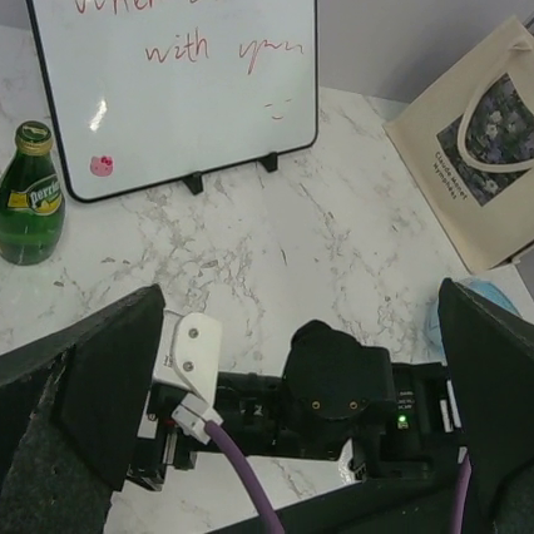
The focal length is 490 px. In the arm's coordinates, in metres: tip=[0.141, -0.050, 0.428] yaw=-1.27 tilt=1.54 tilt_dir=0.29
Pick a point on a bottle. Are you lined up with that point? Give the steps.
Bottle: at (28, 204)
Where the gripper would land if lowered straight down: (94, 508)
Gap right in the image ≈ -0.132 m
Gap up in the image ≈ 0.226 m
Image right, in the arm's axes = (cos(yaw), sin(yaw)) = (cos(-1.27), sin(-1.27)) = (0.296, -0.955)
Image up, in the arm's axes = (-sin(yaw), cos(yaw)) = (0.955, 0.296)
Move = gap right · image right + gap up · image up = -0.132 · (0.296, -0.955) + 0.226 · (0.955, 0.296) = (0.177, 0.193) m
Target = tip + move = (0.141, -0.050) + (0.177, 0.193) = (0.318, 0.143) m
Distance to move = √(0.177² + 0.193²) = 0.262 m
Lined up (within 0.02 m)? 0.262 ≥ 0.02, so no
